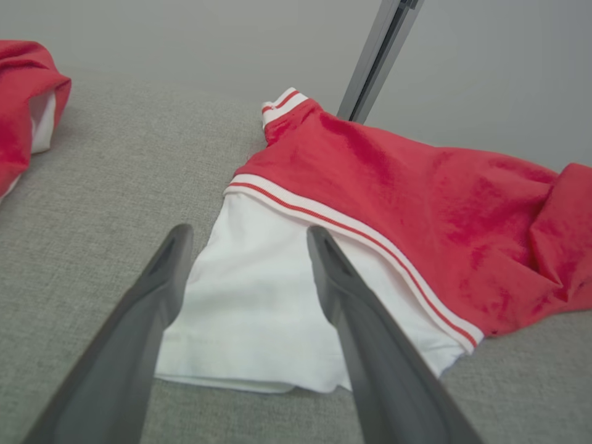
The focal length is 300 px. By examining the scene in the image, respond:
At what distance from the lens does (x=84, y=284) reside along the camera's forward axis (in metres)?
0.131

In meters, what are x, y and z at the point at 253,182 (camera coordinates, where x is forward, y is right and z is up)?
(0.193, -0.028, 0.025)

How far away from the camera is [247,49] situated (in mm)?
558

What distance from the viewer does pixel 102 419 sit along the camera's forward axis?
51 millimetres

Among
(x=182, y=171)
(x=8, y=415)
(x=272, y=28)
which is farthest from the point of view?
(x=272, y=28)

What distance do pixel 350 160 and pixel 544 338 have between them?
6.11 inches

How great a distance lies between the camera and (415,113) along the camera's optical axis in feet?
2.156

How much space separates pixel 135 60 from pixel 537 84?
78.5 centimetres

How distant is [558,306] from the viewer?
0.627 ft

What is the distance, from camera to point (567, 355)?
0.598ft

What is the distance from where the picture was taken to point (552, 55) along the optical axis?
1.871 feet

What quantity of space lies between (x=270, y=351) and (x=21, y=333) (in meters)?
0.104

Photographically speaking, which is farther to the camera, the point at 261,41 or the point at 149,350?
the point at 261,41

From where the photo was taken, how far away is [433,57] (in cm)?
57.9

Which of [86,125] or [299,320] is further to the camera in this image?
[86,125]

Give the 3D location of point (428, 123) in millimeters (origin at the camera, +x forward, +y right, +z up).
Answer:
(670, 279, 211)

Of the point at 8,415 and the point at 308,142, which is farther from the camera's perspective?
the point at 308,142

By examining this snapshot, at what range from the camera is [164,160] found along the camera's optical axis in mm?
210

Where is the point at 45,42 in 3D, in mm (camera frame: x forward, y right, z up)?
(529, -502, 363)

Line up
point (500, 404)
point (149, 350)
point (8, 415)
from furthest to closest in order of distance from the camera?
1. point (500, 404)
2. point (8, 415)
3. point (149, 350)

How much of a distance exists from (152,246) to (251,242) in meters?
0.053

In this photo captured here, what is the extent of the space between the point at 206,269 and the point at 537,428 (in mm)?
171

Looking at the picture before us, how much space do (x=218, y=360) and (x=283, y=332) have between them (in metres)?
0.031
